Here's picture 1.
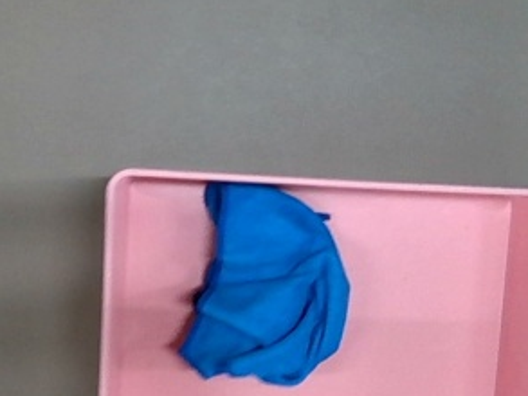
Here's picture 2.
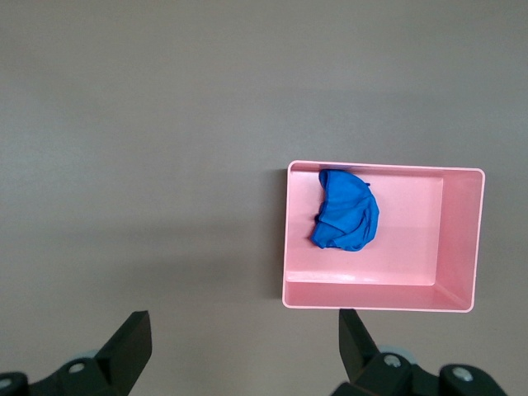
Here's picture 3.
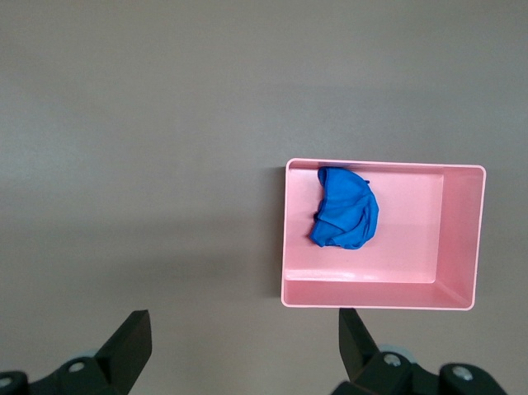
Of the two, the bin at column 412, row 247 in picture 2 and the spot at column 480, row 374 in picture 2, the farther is the bin at column 412, row 247 in picture 2.
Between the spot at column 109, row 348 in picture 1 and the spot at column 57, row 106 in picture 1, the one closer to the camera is the spot at column 109, row 348 in picture 1.
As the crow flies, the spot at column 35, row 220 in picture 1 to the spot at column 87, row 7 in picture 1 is 17 centimetres.
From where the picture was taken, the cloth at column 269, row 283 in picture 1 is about 51 centimetres away.
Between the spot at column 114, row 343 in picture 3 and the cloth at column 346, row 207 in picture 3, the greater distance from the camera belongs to the cloth at column 346, row 207 in picture 3.
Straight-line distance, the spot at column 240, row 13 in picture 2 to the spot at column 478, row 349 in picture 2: 81 centimetres.
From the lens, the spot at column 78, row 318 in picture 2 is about 63 centimetres away.
